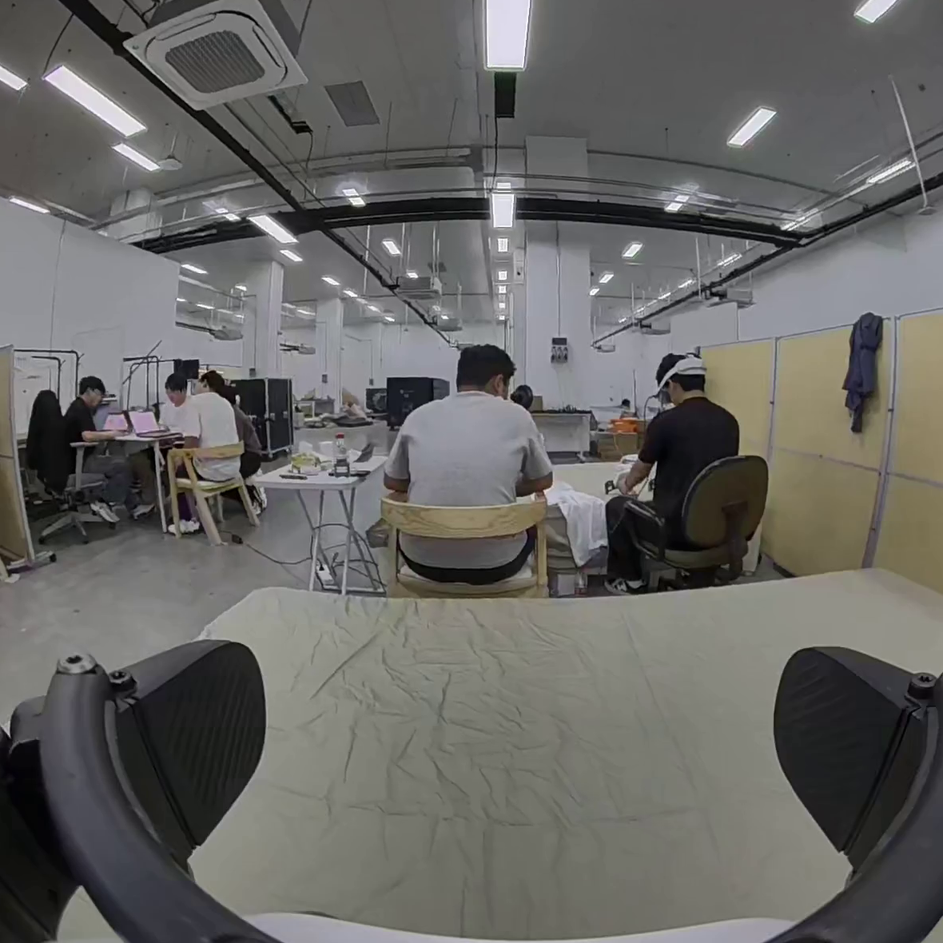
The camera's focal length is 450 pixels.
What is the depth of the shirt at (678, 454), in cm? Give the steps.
True span ≈ 43.0 cm
Endpoints: (654, 485), (719, 406)
Apparent span = √((719 - 654)² + (485 - 406)²) = 102 px
Distance from the camera = focal length × true span / apparent span = 450 × 43.0 / 102 = 189.7 cm
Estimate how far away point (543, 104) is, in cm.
561.2
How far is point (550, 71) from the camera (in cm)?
480.1
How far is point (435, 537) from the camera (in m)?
1.284
